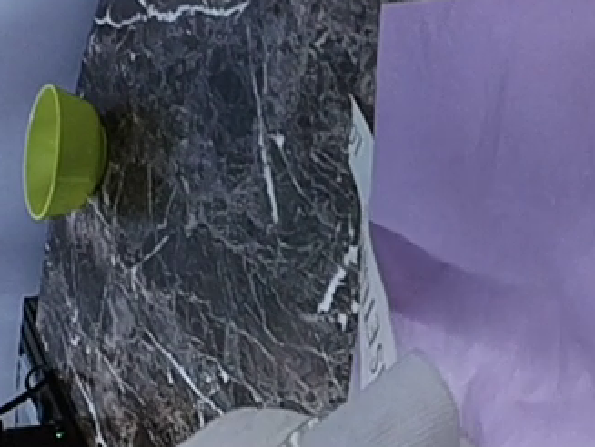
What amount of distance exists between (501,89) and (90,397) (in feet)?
1.594

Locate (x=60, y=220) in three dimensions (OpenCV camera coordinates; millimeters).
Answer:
(-241, -2, 604)

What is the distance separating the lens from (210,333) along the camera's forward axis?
36.6 centimetres

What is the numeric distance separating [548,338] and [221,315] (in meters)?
0.231

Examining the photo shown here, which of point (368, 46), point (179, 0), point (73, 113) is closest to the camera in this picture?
point (368, 46)

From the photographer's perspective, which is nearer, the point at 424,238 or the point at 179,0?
the point at 424,238

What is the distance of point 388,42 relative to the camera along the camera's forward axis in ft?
0.701

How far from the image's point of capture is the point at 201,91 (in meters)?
0.384

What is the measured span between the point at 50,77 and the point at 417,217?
527 mm

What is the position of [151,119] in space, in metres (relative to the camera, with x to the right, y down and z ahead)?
(-0.106, -0.075, 0.441)

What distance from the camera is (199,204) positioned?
38.0 cm

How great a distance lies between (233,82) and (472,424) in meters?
0.244

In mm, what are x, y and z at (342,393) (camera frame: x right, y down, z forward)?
(20, 78, 277)

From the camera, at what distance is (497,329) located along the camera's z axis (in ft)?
0.570

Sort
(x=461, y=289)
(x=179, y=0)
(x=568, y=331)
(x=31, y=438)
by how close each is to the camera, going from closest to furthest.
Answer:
(x=568, y=331), (x=461, y=289), (x=179, y=0), (x=31, y=438)

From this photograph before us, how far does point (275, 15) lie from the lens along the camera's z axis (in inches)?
12.84

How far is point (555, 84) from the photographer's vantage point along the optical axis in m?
0.148

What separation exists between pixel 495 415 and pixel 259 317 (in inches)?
6.80

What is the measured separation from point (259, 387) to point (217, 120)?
156mm

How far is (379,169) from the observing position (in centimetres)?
21.9

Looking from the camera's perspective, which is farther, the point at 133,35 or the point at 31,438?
the point at 31,438

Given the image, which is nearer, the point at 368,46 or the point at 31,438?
the point at 368,46

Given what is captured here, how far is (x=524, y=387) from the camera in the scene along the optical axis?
0.164 meters
